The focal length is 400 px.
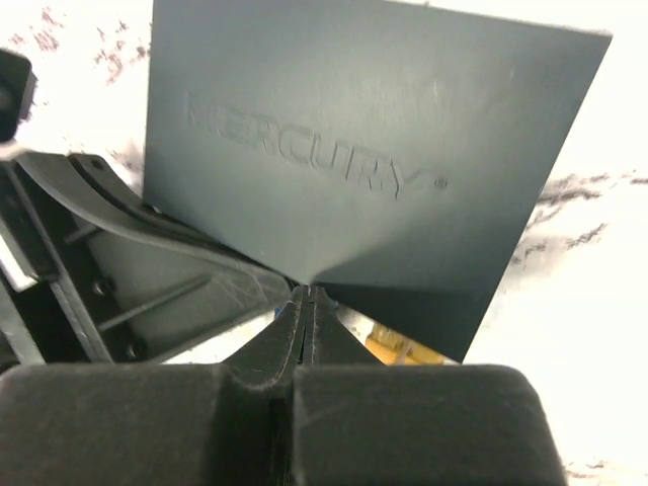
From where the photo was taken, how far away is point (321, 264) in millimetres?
150

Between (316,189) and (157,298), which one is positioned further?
(157,298)

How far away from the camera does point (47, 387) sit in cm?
3.3

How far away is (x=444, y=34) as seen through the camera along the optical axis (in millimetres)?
111

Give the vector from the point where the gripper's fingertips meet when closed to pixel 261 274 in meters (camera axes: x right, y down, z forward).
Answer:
(-0.021, -0.007, 0.014)

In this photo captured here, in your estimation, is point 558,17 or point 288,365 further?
point 558,17

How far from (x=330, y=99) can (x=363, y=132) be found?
16mm

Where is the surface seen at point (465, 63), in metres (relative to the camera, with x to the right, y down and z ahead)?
(0.039, -0.051, 0.110)

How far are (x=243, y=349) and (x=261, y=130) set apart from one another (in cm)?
8.7

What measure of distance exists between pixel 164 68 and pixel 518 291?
16.2 centimetres

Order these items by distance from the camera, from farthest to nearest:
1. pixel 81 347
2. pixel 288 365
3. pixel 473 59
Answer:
1. pixel 81 347
2. pixel 473 59
3. pixel 288 365

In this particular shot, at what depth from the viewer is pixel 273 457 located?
6.1cm

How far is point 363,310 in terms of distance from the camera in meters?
0.147

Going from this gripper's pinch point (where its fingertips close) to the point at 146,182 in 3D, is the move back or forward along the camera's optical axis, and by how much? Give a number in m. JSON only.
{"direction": "forward", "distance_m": 0.033}

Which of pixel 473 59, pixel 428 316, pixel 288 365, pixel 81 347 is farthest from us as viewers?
pixel 81 347

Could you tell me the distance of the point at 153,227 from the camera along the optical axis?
0.549 feet

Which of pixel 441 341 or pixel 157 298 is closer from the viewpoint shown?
pixel 441 341

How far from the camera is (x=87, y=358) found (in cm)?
16.5

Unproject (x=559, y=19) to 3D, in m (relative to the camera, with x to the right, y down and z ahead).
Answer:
(0.068, -0.066, 0.114)

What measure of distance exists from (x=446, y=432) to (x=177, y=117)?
0.538 ft

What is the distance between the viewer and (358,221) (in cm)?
13.7

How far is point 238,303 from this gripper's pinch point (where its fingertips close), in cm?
3.5

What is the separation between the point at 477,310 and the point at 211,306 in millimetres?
105

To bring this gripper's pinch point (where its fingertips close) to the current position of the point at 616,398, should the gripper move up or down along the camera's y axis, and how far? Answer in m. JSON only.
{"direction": "down", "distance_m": 0.032}

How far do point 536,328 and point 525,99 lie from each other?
0.079 meters

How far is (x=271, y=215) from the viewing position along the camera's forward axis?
154 mm

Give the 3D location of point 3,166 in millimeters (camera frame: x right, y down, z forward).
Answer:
(-126, -31, 153)
